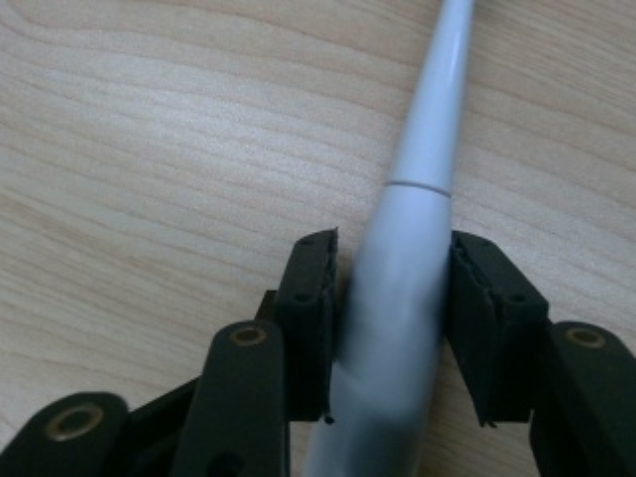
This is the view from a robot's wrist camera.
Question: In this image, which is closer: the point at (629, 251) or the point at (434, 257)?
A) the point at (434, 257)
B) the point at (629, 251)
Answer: A) the point at (434, 257)

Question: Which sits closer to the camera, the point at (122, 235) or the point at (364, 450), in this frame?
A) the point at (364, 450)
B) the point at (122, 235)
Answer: A) the point at (364, 450)

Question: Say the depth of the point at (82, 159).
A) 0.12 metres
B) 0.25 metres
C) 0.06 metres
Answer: A) 0.12 metres

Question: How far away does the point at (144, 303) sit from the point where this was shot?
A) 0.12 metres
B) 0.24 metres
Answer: A) 0.12 metres

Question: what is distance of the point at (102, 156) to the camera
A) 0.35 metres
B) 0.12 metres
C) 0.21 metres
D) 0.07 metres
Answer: B) 0.12 metres

